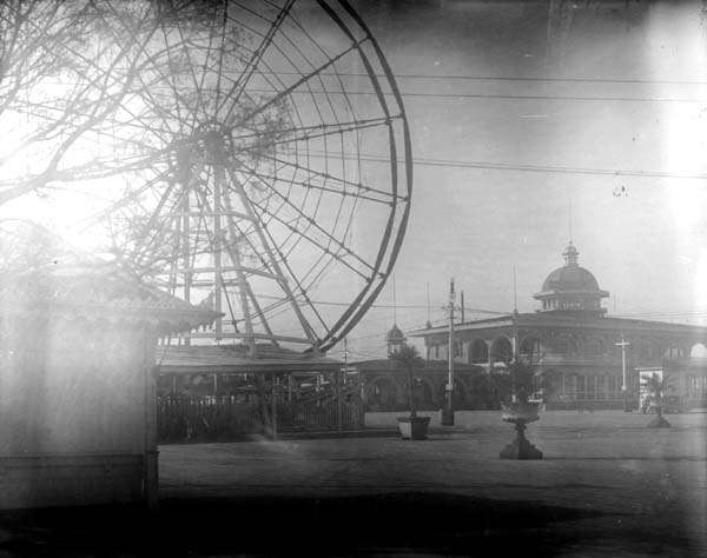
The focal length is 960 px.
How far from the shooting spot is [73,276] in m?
9.10

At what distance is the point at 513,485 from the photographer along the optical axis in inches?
513

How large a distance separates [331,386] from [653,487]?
19.1 meters

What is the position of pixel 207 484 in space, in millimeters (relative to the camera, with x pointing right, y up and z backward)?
(-2031, -2869, -13398)

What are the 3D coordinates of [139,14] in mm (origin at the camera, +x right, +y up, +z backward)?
(-1996, 2469, -8961)

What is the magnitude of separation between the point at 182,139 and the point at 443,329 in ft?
193

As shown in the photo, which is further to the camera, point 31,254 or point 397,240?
point 397,240

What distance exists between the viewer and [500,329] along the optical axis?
62.7 meters

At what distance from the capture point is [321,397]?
29.2 m

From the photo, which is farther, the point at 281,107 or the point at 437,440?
the point at 437,440

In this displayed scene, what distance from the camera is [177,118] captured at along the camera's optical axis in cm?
941

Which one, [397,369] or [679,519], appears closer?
[679,519]

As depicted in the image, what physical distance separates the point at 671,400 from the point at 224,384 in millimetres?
29235

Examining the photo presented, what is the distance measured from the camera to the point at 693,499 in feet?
37.9

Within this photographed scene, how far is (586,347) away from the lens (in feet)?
211

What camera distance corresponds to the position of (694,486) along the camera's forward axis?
13.0 m

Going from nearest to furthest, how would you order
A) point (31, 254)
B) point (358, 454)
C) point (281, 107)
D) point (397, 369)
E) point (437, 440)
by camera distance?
point (31, 254) → point (281, 107) → point (358, 454) → point (437, 440) → point (397, 369)

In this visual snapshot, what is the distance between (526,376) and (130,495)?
371 inches

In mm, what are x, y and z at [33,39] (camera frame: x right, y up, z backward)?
(-2803, 2101, -8414)

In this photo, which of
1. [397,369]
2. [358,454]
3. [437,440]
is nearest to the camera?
[358,454]

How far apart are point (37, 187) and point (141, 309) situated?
1779 mm

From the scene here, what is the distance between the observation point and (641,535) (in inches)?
348

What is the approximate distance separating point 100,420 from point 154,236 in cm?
234
